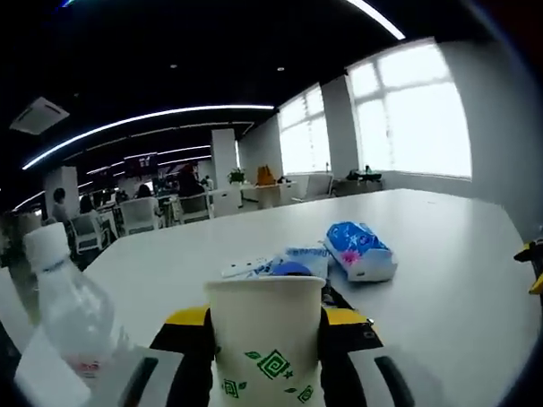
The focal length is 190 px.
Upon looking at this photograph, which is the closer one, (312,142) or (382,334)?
(382,334)

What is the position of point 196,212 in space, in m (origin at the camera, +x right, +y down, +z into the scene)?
(-1.118, 0.127, 2.700)

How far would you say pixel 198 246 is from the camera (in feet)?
1.737

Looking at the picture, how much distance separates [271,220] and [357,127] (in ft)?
9.779

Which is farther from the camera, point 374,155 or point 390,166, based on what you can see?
point 374,155

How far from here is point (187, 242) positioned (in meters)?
0.585

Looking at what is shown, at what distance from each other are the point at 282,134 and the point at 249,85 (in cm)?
176.1

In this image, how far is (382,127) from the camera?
2475 mm

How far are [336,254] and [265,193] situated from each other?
3156mm

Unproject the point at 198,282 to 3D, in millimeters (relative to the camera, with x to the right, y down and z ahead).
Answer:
(-141, 150, 325)

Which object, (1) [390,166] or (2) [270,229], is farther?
(1) [390,166]

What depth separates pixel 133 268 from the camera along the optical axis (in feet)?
1.279

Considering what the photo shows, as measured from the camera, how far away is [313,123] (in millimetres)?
3930

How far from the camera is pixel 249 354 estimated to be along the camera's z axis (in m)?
0.068

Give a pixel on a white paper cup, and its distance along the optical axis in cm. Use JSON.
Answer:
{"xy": [266, 351], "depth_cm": 6.8}

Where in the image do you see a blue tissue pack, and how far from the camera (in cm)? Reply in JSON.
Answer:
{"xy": [357, 251], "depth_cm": 26.8}

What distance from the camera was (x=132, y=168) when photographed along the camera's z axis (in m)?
3.751

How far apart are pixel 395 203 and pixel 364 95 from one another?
9.174 feet

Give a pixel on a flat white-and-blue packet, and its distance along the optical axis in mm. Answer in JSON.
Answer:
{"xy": [271, 263], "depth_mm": 359}

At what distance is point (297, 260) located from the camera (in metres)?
0.357

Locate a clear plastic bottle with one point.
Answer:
(72, 307)
